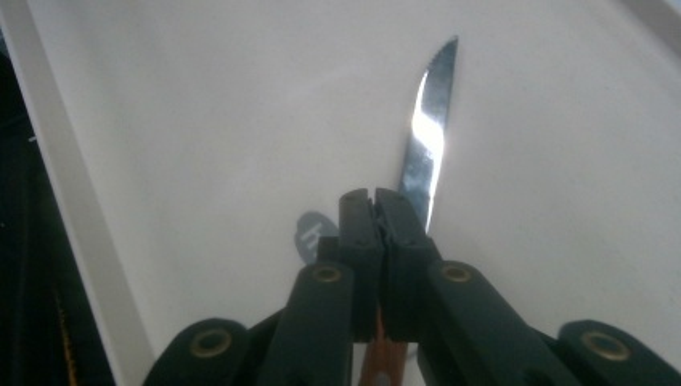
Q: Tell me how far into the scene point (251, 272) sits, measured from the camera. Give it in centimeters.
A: About 14.6cm.
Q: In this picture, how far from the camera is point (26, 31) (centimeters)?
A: About 17.8cm.
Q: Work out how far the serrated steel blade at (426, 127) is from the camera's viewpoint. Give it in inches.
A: About 6.1in.
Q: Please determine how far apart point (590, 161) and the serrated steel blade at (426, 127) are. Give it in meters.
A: About 0.070m.
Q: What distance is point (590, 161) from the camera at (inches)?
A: About 5.8in.
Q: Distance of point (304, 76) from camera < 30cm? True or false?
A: True.
